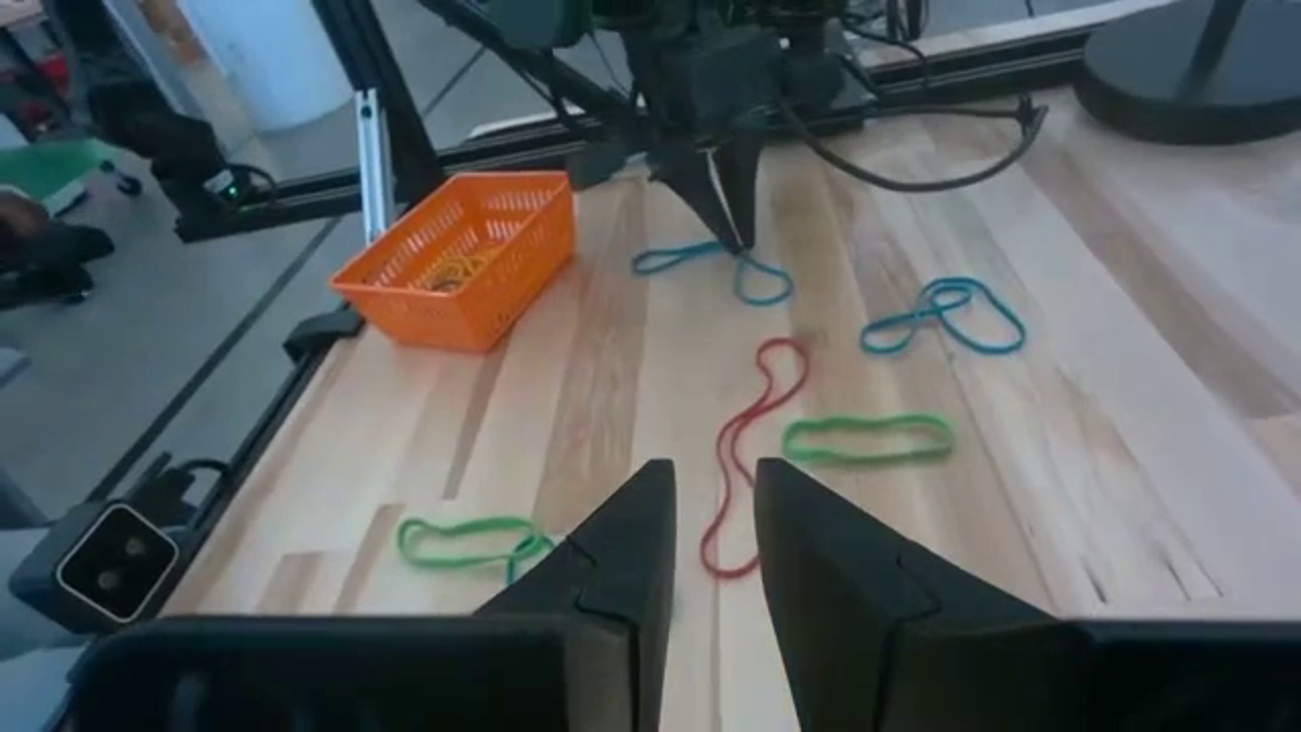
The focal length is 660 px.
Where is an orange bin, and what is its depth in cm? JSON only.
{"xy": [476, 285], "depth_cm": 39.7}
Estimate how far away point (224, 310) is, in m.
2.490
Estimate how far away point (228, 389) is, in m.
2.058
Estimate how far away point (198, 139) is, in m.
0.644
